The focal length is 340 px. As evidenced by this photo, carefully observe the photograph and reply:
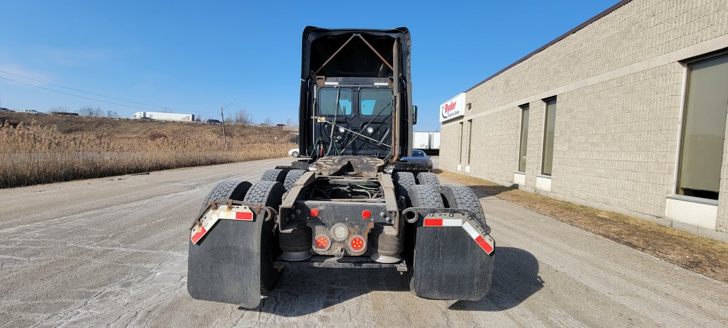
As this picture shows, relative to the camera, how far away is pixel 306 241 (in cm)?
305

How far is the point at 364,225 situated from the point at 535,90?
430 inches

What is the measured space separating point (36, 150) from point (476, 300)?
48.3 feet

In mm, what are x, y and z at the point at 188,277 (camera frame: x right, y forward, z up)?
(-1491, 2865, -964)

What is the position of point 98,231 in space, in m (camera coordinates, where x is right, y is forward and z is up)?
(-4.33, 5.48, -1.10)

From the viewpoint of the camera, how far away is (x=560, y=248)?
5.29 metres

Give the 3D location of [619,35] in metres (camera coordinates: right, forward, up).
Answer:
(6.06, 7.98, 3.05)

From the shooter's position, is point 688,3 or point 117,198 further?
point 117,198

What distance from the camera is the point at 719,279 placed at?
4078mm

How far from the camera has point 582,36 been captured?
9242 millimetres

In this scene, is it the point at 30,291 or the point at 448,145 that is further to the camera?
the point at 448,145

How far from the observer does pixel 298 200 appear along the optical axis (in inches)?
127

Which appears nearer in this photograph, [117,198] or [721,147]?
[721,147]

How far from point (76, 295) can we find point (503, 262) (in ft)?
15.7

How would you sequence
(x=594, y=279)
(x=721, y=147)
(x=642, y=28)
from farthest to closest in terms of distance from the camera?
(x=642, y=28)
(x=721, y=147)
(x=594, y=279)

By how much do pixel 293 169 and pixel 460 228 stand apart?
115 inches

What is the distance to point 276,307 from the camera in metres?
3.14

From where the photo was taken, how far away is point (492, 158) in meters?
15.0

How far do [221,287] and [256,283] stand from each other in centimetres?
31

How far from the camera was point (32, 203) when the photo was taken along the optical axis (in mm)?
7766

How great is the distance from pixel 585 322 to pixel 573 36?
30.3 feet

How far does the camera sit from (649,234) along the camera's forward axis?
612cm

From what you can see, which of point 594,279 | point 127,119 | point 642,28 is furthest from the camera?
point 127,119
